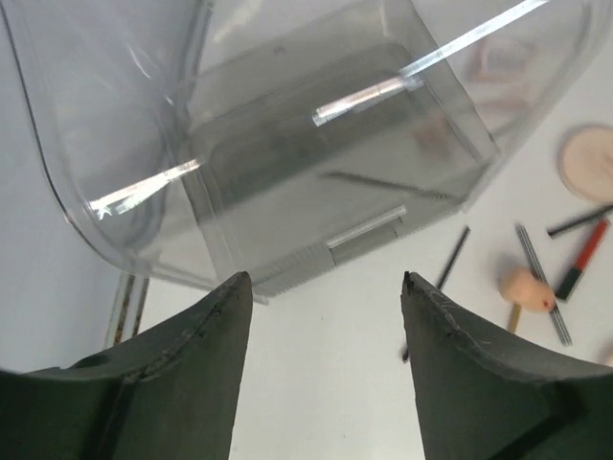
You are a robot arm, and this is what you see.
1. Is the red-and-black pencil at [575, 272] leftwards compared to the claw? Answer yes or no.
no
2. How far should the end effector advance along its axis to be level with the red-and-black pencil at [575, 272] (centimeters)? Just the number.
16.2
